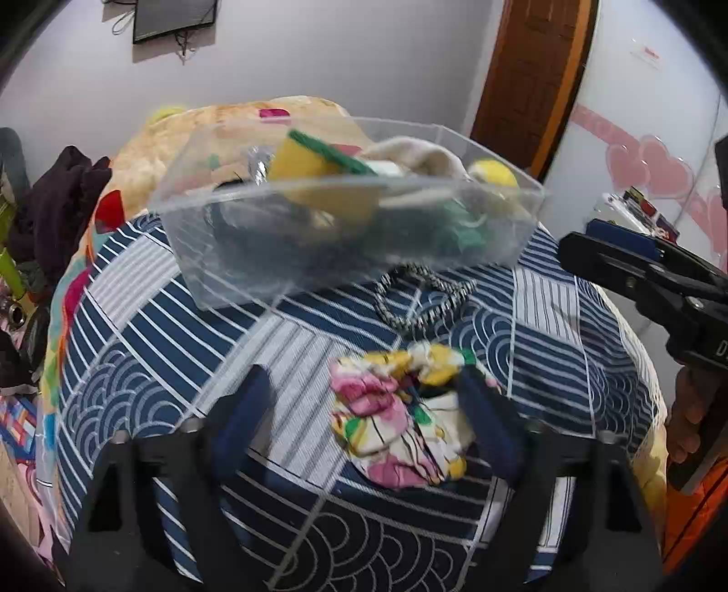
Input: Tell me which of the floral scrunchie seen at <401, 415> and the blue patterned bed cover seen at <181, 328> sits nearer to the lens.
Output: floral scrunchie
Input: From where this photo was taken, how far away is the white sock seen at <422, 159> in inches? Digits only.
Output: 6.6
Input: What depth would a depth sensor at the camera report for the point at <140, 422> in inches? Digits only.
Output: 3.7
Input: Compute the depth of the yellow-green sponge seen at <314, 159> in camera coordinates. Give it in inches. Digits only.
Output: 4.5
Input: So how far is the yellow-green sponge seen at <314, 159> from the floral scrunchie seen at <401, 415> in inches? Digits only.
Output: 4.5
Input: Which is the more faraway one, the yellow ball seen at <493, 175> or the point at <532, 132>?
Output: point at <532, 132>
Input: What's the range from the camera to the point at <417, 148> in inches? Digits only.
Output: 6.6
